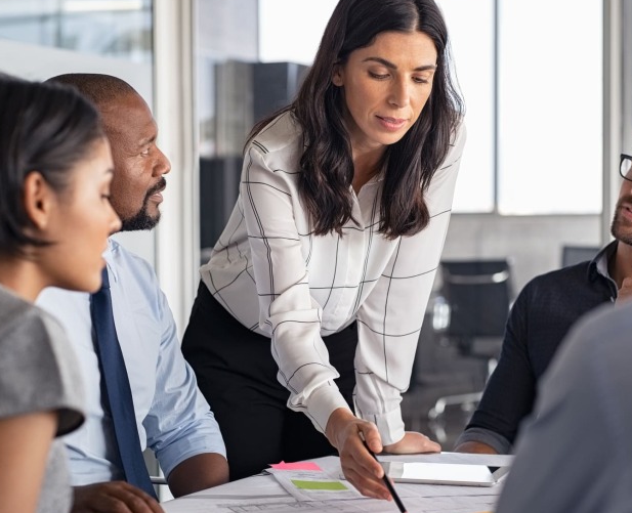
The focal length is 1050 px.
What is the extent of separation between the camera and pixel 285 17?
4.41 metres

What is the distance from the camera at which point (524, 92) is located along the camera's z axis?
4086mm

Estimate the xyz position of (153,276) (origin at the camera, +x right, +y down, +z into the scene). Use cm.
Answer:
(-33, 4, 217)

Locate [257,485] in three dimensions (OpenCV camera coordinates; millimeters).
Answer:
(-96, 377, 1723)

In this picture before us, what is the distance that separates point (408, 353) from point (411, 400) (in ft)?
7.59

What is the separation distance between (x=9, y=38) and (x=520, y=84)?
6.21 ft

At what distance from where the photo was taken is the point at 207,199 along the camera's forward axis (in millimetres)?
4565

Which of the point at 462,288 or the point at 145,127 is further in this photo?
the point at 462,288

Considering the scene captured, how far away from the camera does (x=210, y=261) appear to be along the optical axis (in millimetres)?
2508

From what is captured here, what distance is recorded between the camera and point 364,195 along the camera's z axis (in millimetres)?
2325

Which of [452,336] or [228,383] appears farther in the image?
[452,336]

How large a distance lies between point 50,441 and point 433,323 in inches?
139

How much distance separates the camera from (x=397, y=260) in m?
2.31

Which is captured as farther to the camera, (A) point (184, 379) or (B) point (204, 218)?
(B) point (204, 218)

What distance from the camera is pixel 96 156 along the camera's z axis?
3.98ft

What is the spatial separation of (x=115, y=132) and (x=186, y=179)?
2486mm

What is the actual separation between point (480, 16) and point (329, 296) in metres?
2.18

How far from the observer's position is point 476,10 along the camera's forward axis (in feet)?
13.6

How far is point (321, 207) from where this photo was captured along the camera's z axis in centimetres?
219

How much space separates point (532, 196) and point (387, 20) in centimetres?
212

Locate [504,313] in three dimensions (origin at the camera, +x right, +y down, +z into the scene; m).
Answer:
(0.77, 0.23, 4.30)
